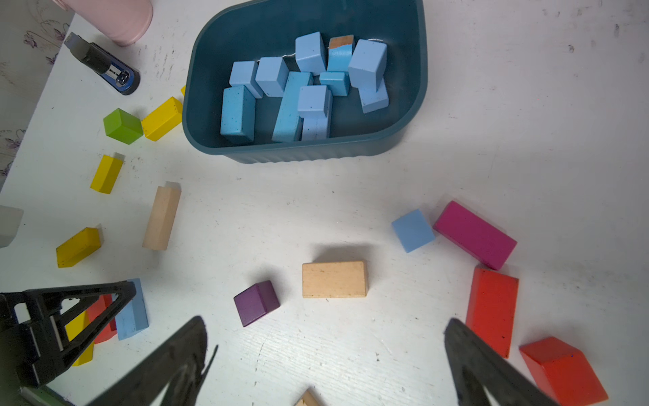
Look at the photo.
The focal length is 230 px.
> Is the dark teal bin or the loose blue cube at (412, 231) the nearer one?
Of the dark teal bin and the loose blue cube at (412, 231), nearest the camera position is the dark teal bin.
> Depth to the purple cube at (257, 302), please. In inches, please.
As far as I can tell, the purple cube at (257, 302) is 9 in from the camera.
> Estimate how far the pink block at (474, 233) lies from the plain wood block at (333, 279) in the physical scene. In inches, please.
The distance from the plain wood block at (333, 279) to the pink block at (474, 233) is 5 in.
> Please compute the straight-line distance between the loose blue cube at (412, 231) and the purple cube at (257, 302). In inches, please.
The real-world distance between the loose blue cube at (412, 231) and the purple cube at (257, 302) is approximately 6 in.
